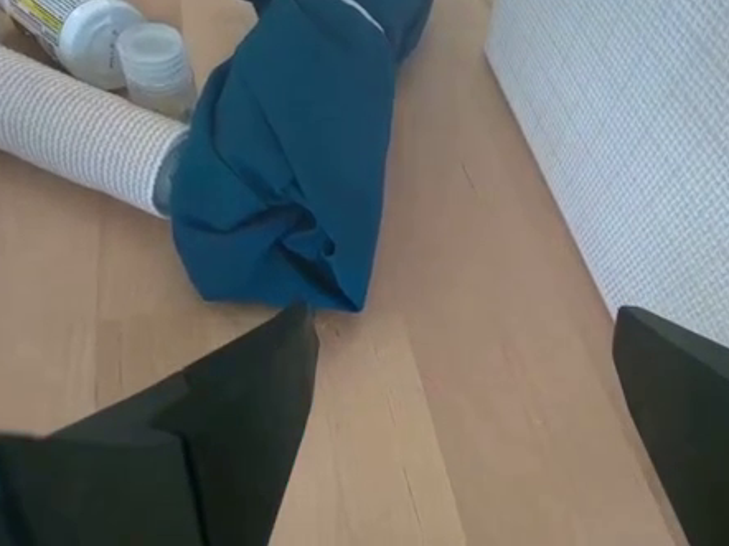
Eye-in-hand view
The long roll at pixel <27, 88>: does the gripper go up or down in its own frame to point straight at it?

Up

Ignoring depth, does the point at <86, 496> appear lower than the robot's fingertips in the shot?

Yes

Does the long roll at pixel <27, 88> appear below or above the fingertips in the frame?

Above

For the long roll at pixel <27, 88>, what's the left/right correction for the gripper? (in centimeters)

Left: 20 centimeters

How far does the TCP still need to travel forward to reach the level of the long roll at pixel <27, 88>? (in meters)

0.16 meters

